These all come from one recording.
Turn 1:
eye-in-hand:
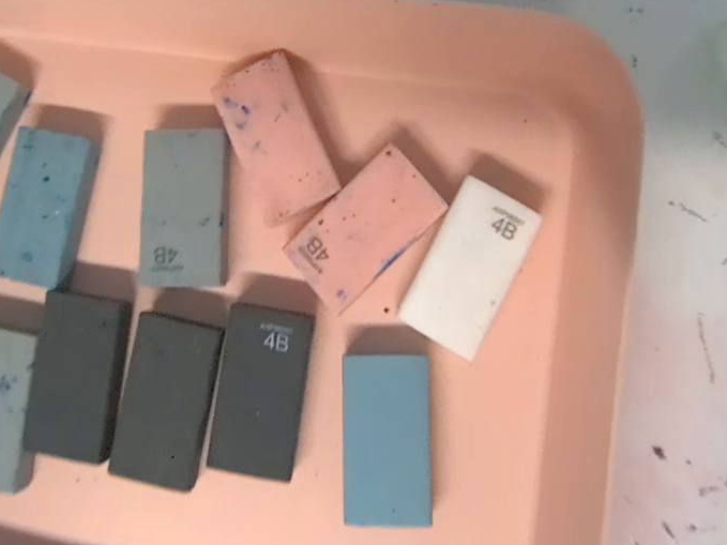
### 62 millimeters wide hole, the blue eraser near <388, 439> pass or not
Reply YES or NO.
YES.

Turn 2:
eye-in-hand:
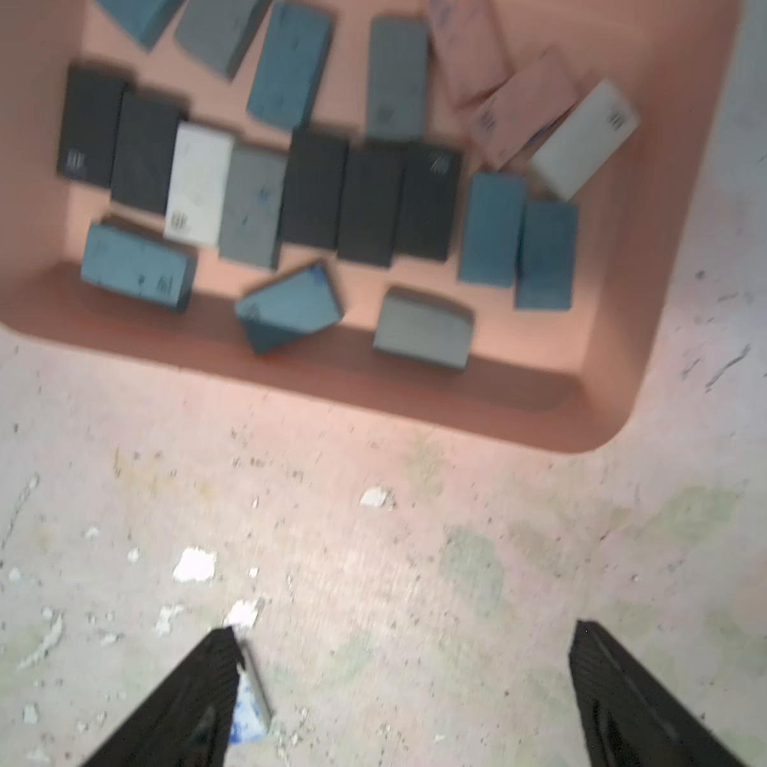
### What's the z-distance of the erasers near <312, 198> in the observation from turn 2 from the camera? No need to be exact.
That's 193 millimeters.

